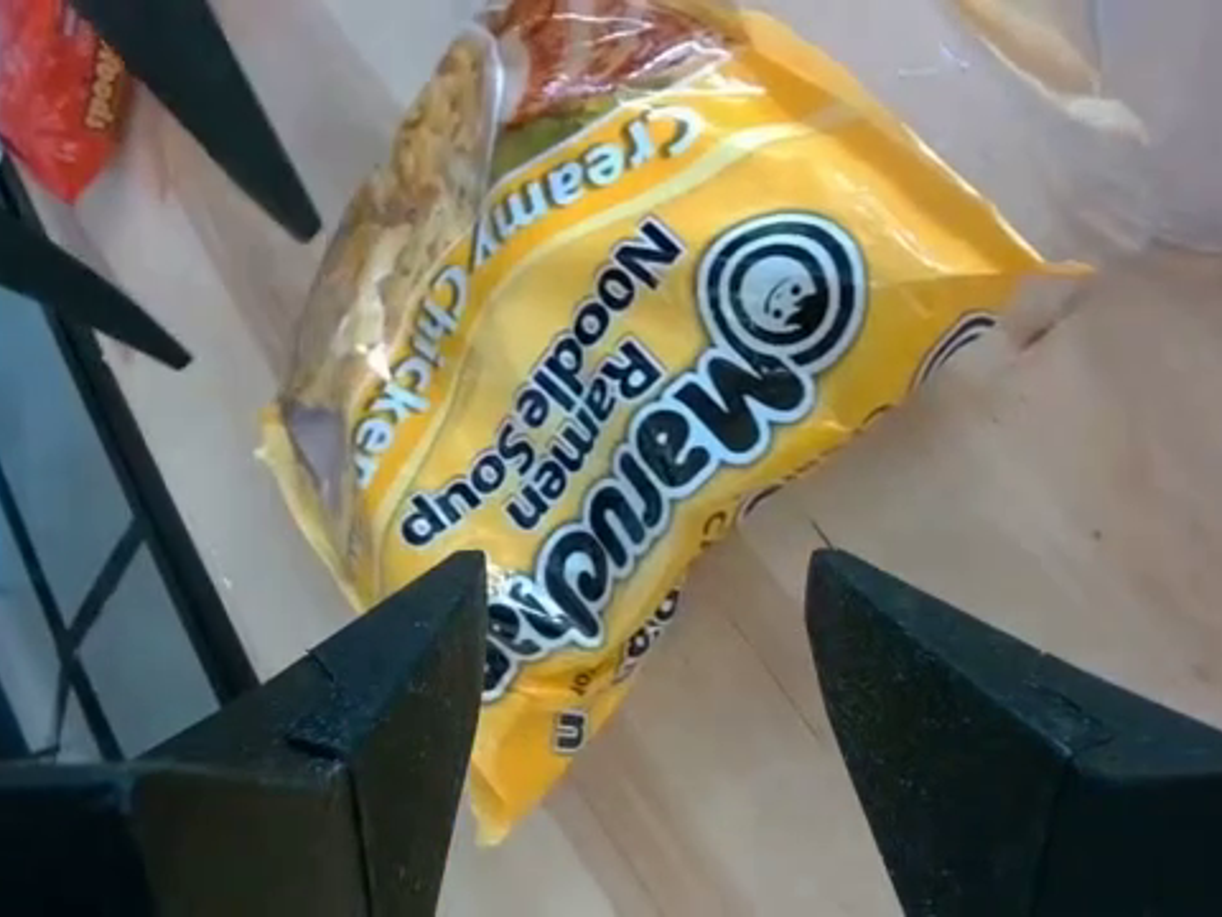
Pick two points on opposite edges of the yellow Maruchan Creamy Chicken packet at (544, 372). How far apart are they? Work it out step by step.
Actual size: about 12.4 cm
Edges: (343, 582), (836, 67)
Apparent size = sqrt((836 - 343)^2 + (582 - 67)^2) = 713 px
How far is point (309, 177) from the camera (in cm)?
22.0
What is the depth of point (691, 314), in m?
0.119
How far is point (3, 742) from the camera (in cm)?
199.2
